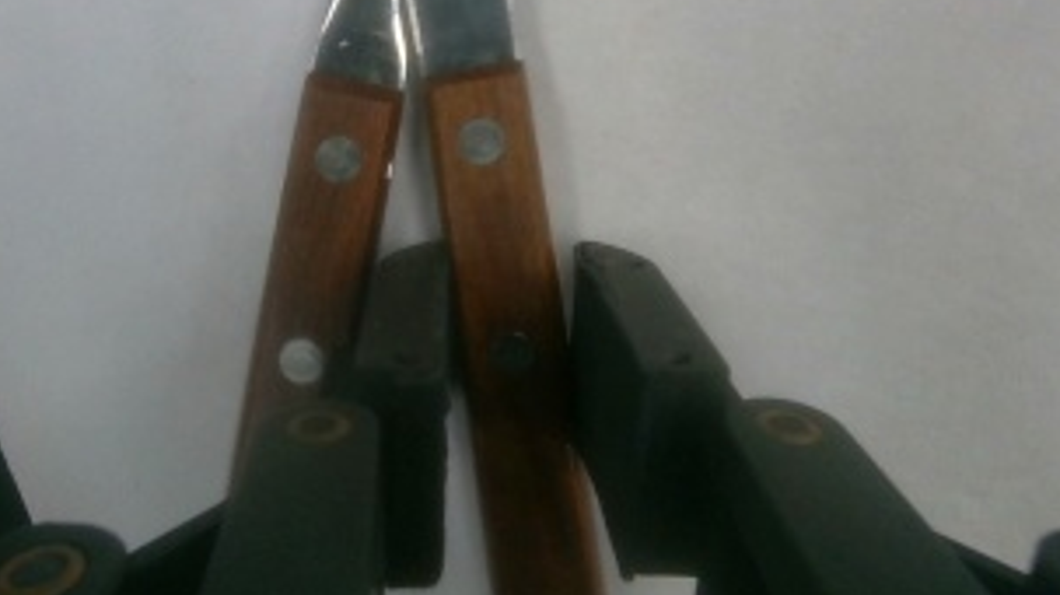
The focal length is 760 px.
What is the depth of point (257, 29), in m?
0.107
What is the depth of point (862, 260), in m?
0.113
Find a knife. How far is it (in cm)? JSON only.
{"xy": [498, 306], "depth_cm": 8.6}
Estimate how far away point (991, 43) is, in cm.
11.0
